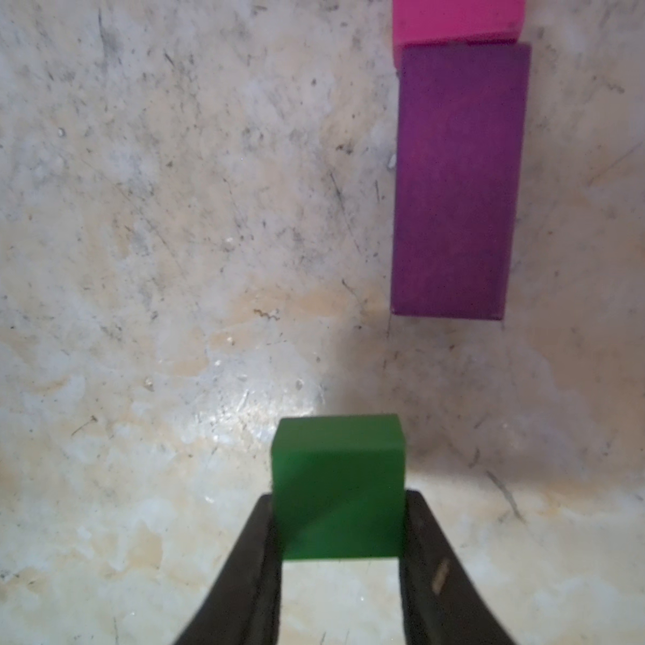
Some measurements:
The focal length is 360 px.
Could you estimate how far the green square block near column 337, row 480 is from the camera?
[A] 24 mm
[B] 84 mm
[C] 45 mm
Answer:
[B] 84 mm
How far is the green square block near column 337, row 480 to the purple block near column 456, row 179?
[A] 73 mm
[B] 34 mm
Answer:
[A] 73 mm
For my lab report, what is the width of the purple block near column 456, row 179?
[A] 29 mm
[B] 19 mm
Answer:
[A] 29 mm
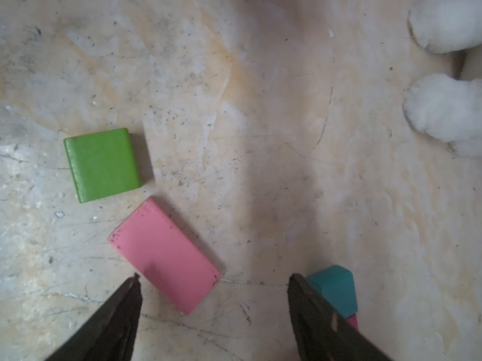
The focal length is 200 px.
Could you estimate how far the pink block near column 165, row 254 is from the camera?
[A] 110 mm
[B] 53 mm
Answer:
[A] 110 mm
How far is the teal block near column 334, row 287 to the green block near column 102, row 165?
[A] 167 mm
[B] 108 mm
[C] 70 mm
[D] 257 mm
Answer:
[A] 167 mm
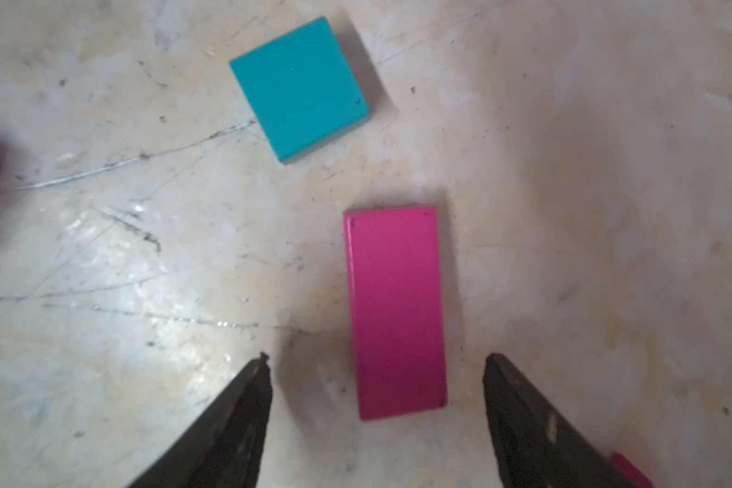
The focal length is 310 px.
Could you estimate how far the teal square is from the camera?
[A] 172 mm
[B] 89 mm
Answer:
[B] 89 mm
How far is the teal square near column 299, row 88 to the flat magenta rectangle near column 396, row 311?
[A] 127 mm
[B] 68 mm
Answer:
[B] 68 mm
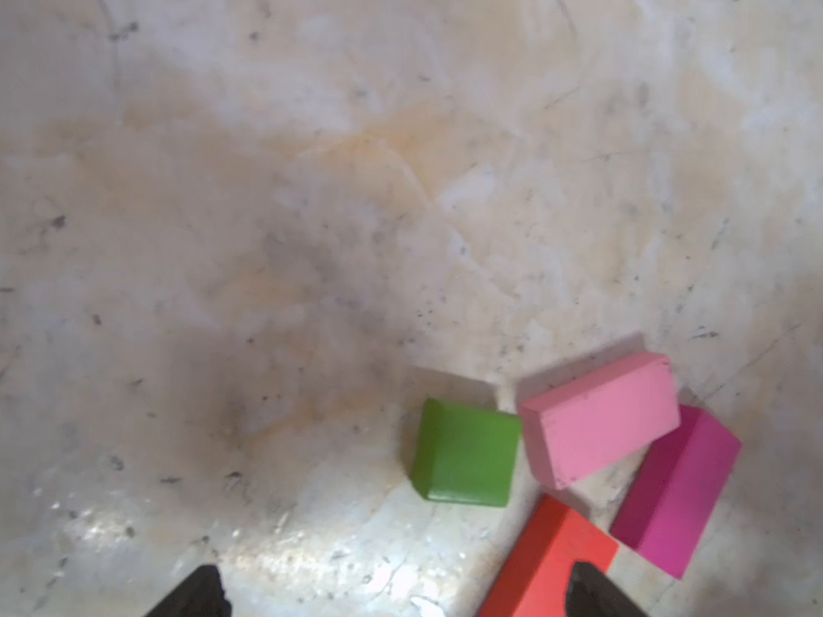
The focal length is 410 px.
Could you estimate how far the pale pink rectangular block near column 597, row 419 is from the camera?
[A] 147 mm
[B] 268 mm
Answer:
[A] 147 mm
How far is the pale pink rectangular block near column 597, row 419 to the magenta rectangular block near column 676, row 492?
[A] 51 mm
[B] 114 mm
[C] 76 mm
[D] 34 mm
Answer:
[A] 51 mm
